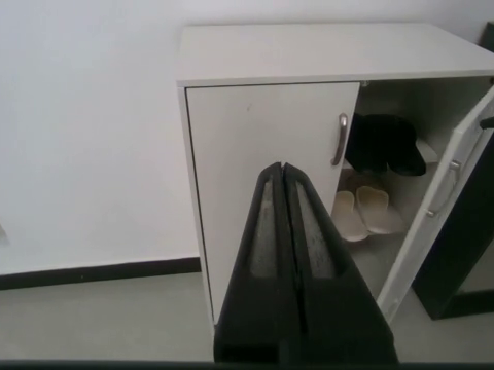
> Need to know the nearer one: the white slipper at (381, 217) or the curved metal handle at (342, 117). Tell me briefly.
It's the curved metal handle.
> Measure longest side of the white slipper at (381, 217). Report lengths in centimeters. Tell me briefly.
It comes to about 14.1 centimetres.
